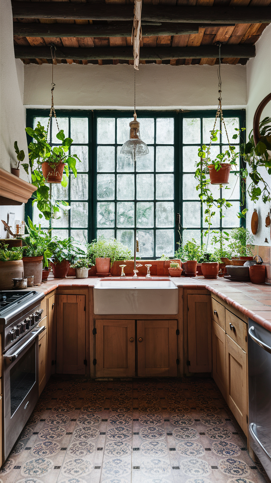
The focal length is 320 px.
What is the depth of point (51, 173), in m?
3.219
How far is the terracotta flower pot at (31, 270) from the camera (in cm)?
274.8
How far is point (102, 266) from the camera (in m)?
3.416
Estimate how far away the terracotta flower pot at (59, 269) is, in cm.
326.8
